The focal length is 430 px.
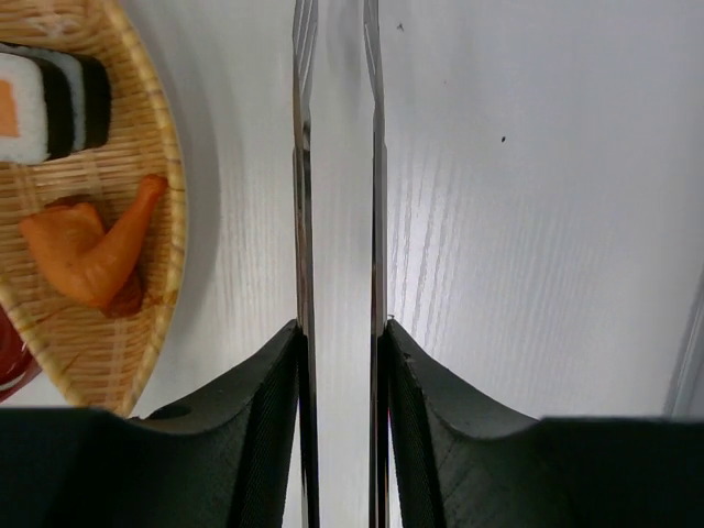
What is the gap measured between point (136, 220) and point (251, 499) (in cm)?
16.2

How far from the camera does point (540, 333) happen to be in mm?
245

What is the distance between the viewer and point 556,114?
215 millimetres

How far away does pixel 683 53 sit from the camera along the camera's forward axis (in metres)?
0.21

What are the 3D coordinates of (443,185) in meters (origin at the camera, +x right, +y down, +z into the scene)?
(0.048, -0.043, 0.224)

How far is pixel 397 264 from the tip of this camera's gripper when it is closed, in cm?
9.3

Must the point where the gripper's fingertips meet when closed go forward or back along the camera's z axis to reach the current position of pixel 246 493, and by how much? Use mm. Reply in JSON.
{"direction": "back", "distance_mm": 84}

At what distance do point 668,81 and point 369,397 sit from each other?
228 mm

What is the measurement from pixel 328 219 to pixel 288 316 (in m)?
0.06

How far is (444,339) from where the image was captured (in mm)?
246

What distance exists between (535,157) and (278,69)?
13.6 cm

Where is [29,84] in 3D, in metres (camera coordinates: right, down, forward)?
(-0.122, -0.069, 0.161)

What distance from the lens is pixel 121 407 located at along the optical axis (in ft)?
0.67

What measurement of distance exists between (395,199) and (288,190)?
5.6 cm

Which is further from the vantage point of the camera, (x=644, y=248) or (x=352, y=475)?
(x=352, y=475)

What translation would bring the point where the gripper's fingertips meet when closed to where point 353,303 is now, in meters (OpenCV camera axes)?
(0.005, -0.001, 0.092)

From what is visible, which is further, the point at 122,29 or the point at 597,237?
the point at 597,237

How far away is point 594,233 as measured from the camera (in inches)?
9.07

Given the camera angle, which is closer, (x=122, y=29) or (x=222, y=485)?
(x=222, y=485)

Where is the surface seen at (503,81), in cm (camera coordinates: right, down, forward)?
(7.5, -9.2, 21.1)

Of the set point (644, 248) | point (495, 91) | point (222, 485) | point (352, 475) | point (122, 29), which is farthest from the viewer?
point (352, 475)

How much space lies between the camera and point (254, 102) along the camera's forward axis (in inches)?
8.42

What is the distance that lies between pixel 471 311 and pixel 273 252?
115mm

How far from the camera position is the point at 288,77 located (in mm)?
211

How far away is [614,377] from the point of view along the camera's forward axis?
0.25 metres

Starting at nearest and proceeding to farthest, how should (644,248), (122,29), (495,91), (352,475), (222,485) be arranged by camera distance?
(222,485), (122,29), (495,91), (644,248), (352,475)

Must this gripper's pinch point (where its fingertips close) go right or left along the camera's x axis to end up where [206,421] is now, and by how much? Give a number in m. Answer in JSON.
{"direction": "left", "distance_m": 0.019}
